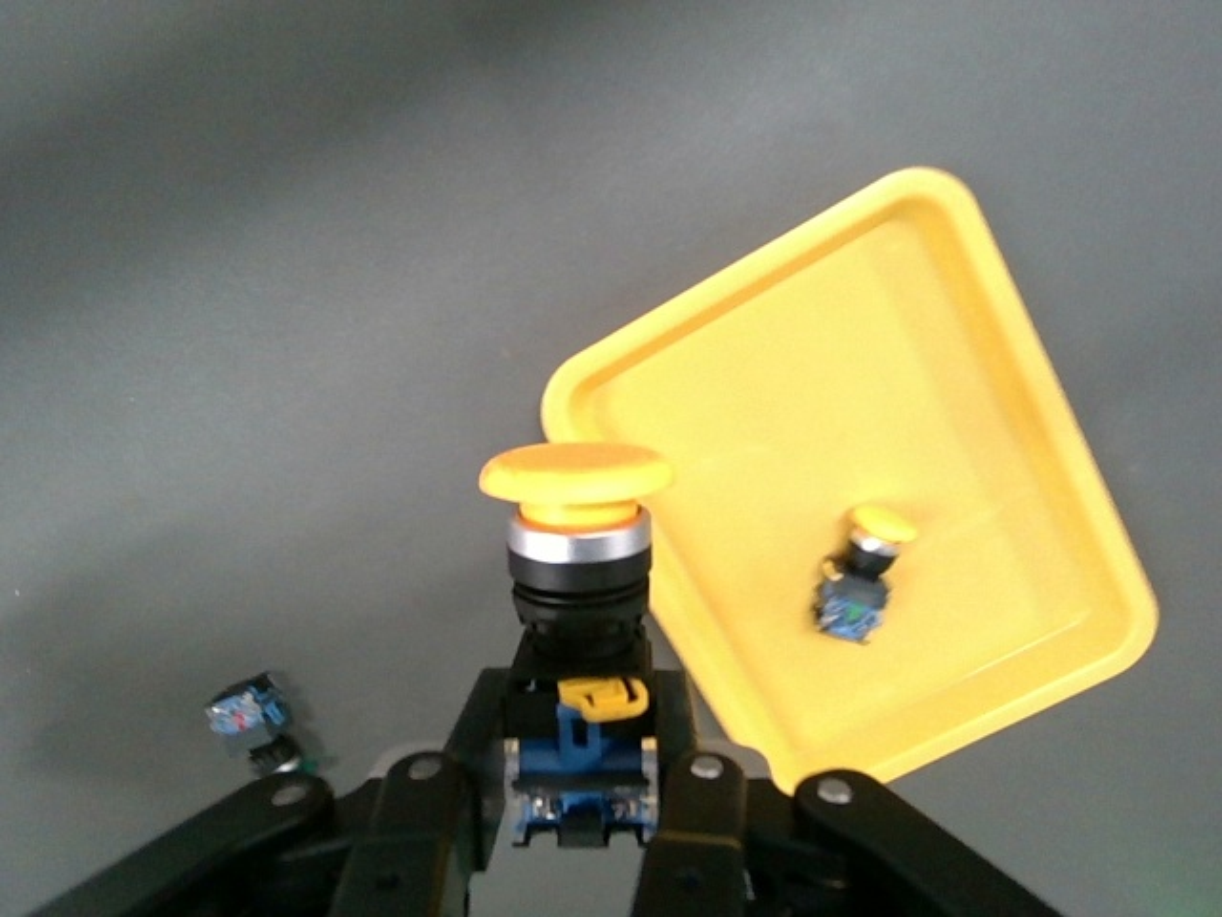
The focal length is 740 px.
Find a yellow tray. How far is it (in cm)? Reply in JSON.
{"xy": [863, 362], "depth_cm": 43.6}
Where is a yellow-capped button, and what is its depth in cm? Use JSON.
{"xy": [566, 486], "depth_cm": 13.9}
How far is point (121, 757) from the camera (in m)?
0.52
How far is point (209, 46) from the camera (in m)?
0.41
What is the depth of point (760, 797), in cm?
11.6
